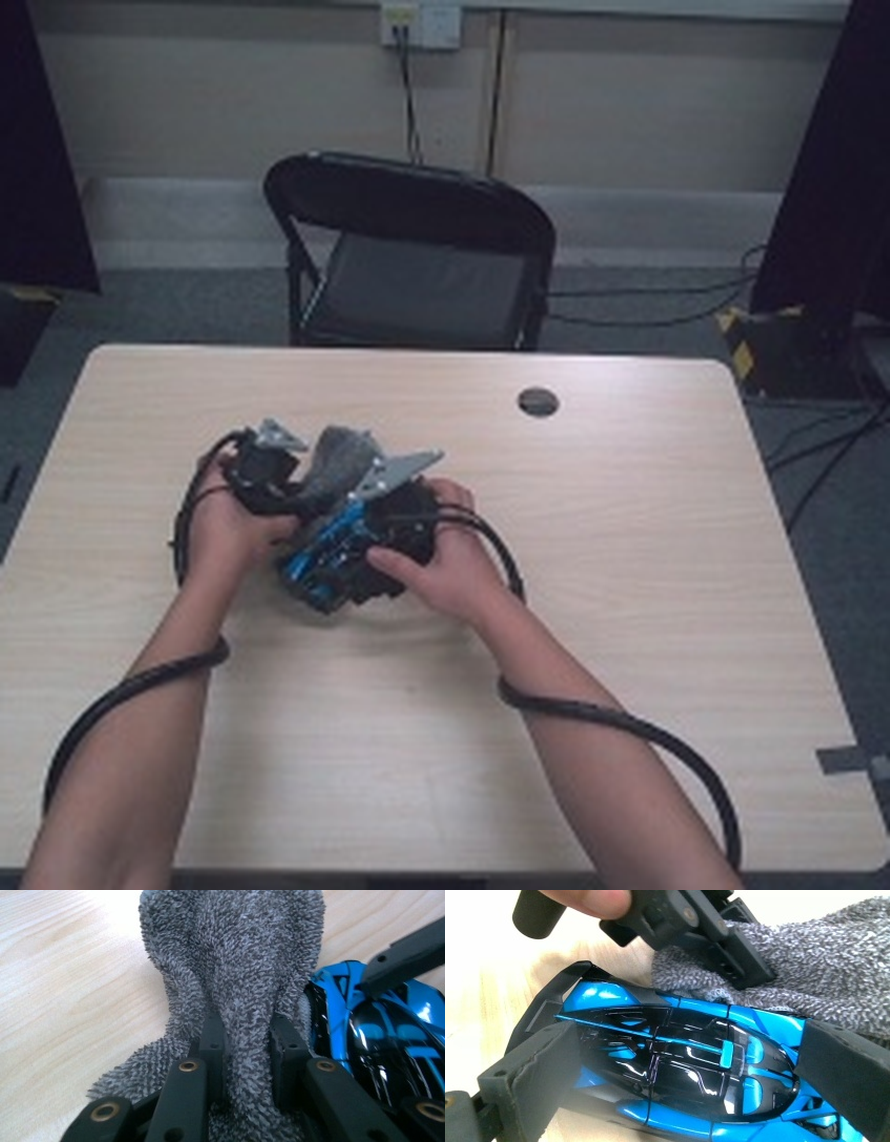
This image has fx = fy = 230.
[request] What depth does the camera see the bench at pixel x=63, y=989 at (mm)? Leave out the unit.
[reply] 133
[request] What is the Euclidean distance between the grey cloth at pixel x=236, y=979 and the spot at pixel x=105, y=926 (mm)? Leave out the unit.
[reply] 126
[request] Please report the distance between the lens and the grey cloth at pixel x=236, y=979. I need it in mm. Leave out the unit.
[reply] 82
[request] Which one is closer to the lens, the spot at pixel x=94, y=1109 or the car at pixel x=378, y=1032, in this image?
[reply] spot at pixel x=94, y=1109
[request] distance from the car at pixel x=378, y=1032 to the bench at pixel x=63, y=989 (mm)? Leave out the unit.
[reply] 166
[request] Please give distance of the spot at pixel x=433, y=1058 from the spot at pixel x=154, y=1039. I need it in mm. Leave out the unit.
[reply] 122
